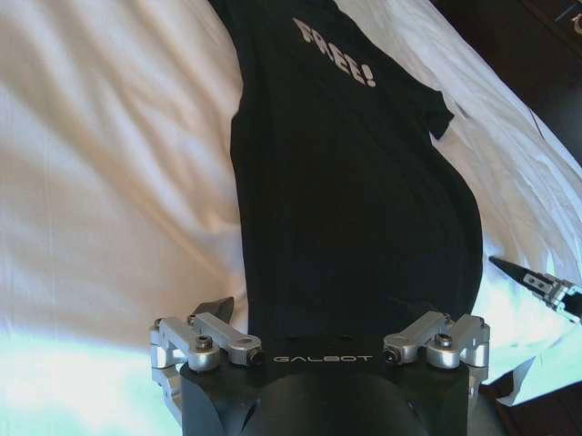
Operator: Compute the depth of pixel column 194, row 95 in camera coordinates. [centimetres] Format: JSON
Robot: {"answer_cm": 27.5}
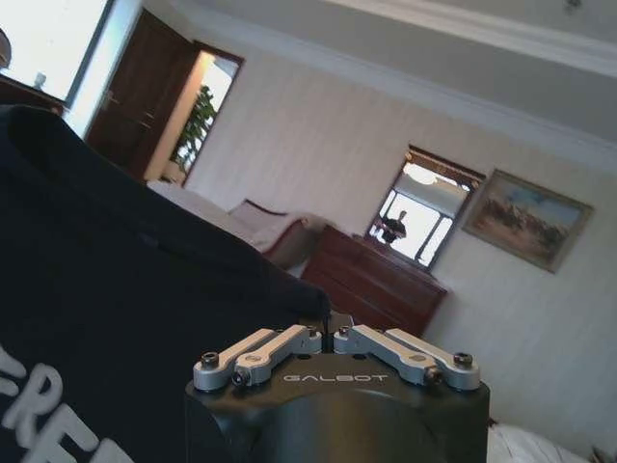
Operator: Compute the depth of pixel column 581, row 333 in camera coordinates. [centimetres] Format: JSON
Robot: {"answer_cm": 292.1}
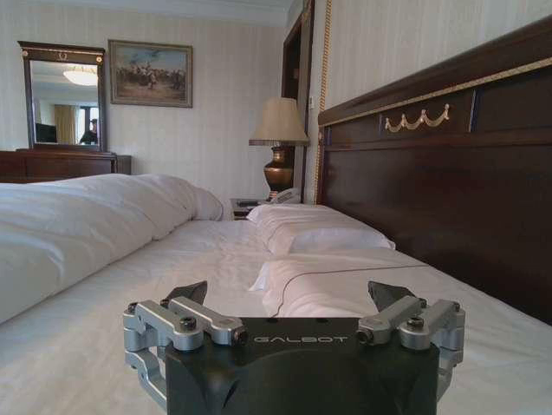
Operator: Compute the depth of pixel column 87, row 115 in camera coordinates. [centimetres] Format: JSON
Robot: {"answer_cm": 331.9}
